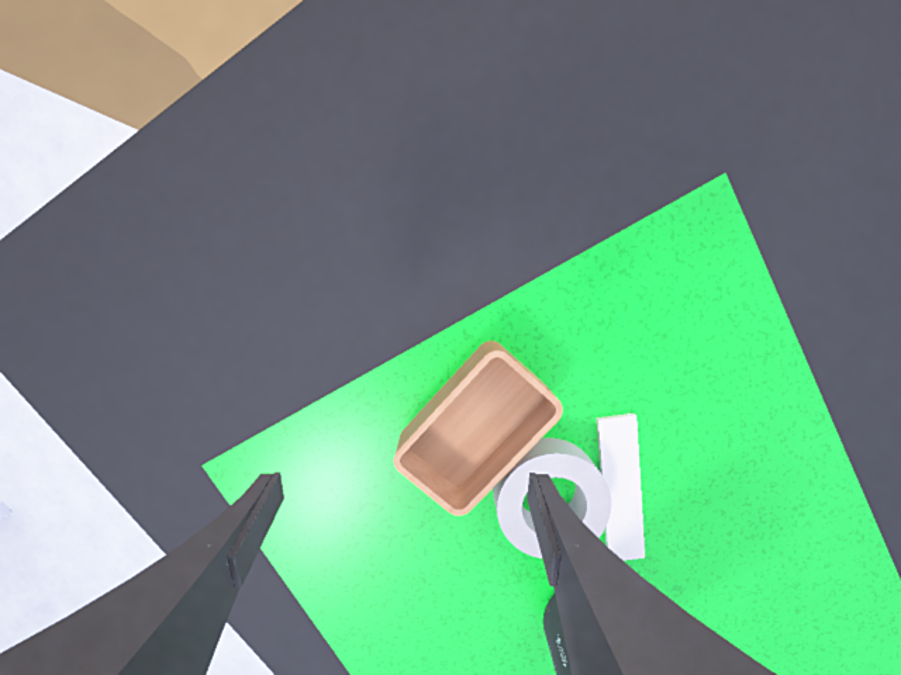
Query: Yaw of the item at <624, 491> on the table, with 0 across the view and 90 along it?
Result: 83 deg.
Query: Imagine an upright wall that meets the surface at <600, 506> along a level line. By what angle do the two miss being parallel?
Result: 90 deg.
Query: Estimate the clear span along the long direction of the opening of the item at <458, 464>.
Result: 68 millimetres.
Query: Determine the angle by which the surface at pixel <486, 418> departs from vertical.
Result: 90 deg.
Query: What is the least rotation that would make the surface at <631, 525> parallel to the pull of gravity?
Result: 90 deg.
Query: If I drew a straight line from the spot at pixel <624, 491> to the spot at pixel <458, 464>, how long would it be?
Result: 88 millimetres.
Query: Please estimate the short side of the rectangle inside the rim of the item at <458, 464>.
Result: 39 millimetres.
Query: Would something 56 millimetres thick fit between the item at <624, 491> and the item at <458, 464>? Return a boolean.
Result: False
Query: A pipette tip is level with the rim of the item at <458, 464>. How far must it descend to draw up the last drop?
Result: 23 millimetres.
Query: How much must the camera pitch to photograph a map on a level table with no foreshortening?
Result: 10 deg.
